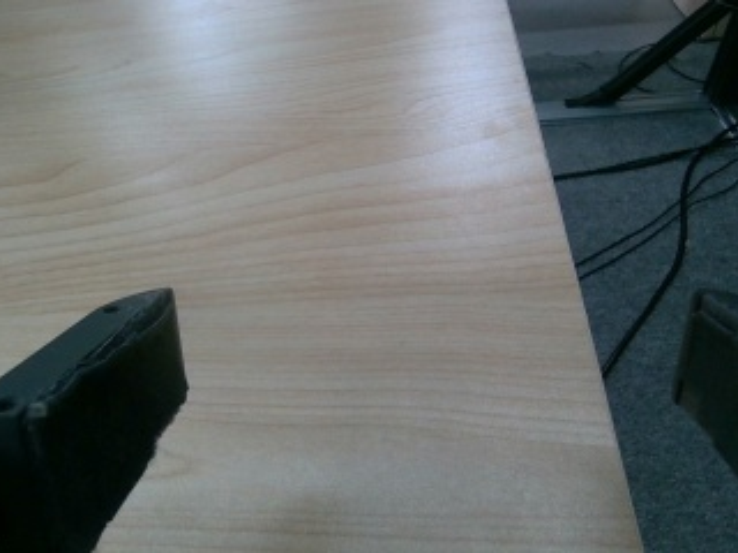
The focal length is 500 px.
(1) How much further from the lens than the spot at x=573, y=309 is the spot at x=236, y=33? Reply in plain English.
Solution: The depth of the spot at x=236, y=33 exceeds that of the spot at x=573, y=309 by 0.158 m.
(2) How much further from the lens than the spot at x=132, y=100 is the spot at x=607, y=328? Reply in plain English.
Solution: The depth of the spot at x=607, y=328 exceeds that of the spot at x=132, y=100 by 0.621 m.
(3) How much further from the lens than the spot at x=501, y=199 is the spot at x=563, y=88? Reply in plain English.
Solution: The depth of the spot at x=563, y=88 exceeds that of the spot at x=501, y=199 by 1.224 m.
